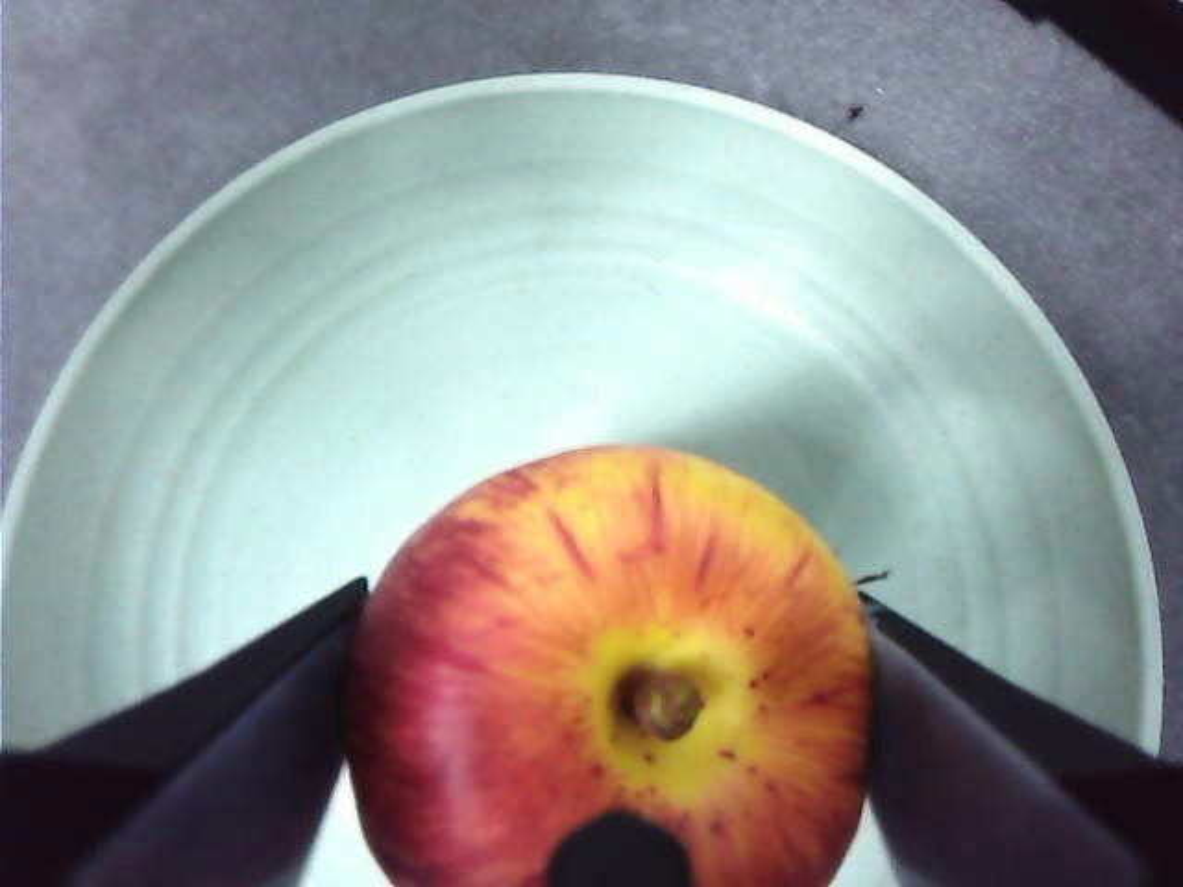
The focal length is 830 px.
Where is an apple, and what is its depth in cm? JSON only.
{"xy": [618, 629], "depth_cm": 9.6}
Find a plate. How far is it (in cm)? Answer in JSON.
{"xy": [487, 276], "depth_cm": 17.2}
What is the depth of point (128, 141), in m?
0.19
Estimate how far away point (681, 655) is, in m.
0.10
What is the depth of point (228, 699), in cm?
9.0
